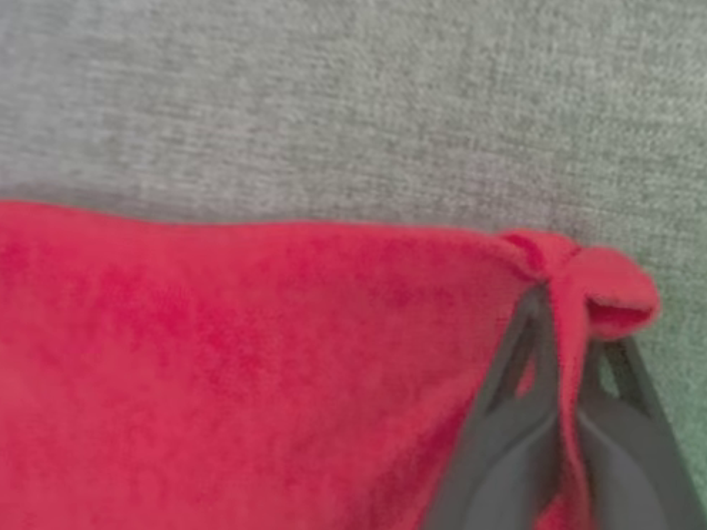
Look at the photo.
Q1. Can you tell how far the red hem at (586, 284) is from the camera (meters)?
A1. About 0.083 m.

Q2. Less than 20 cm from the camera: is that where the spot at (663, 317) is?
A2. Yep.

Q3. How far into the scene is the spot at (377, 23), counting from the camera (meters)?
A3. About 0.102 m.

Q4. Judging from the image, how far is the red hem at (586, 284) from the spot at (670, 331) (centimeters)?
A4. About 1.6 cm.

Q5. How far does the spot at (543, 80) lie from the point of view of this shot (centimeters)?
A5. About 9.3 cm.

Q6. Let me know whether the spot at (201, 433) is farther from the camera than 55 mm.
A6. Yep.

